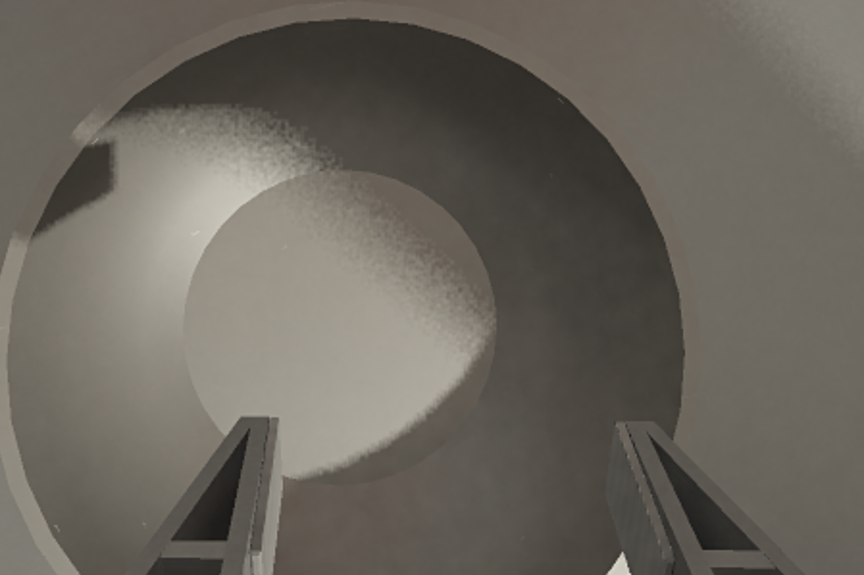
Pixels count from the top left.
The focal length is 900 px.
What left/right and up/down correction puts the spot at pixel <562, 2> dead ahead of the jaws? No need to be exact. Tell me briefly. Shift it 3 centimeters to the right and 3 centimeters up.
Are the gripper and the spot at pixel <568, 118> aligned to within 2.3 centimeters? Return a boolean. false
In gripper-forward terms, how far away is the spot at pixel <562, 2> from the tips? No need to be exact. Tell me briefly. Still 10 centimeters.
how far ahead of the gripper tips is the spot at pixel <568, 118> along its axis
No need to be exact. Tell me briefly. Looks like 6 centimeters.
